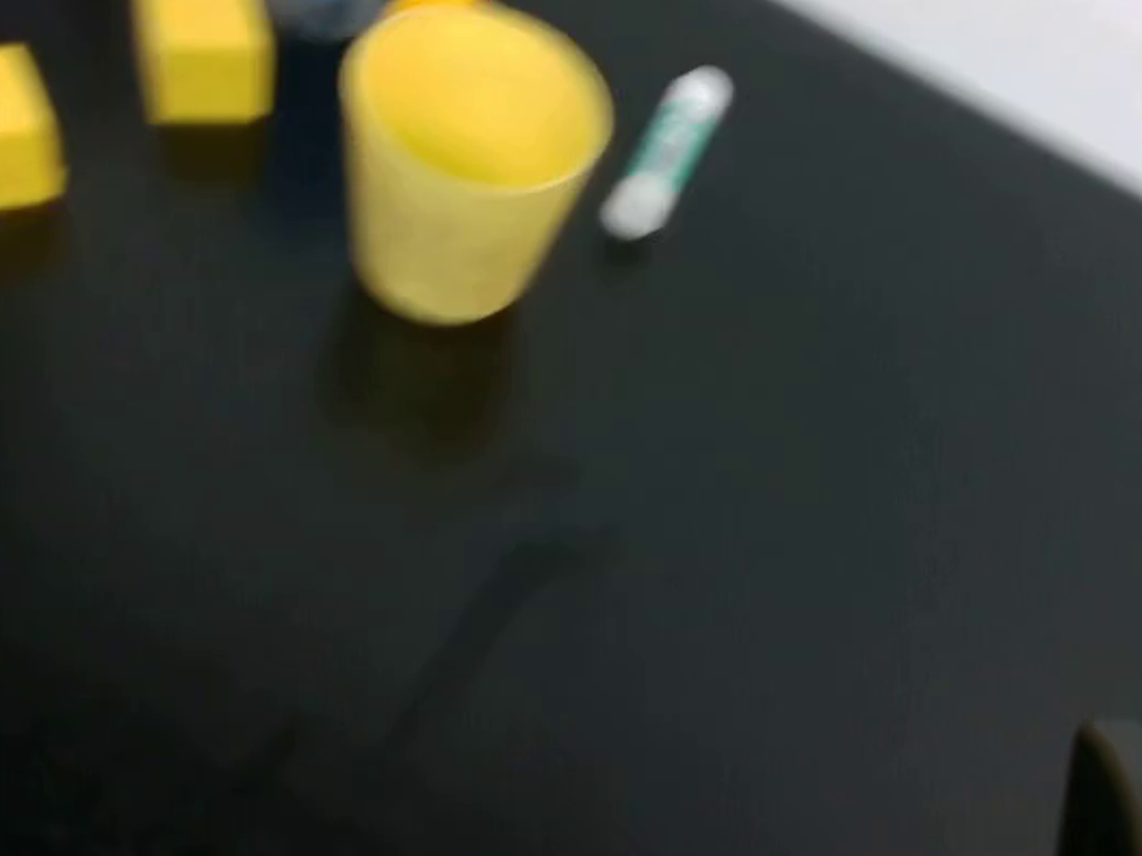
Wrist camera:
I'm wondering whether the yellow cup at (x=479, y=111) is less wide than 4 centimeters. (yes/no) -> no
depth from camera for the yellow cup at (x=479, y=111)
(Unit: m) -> 0.453 meters
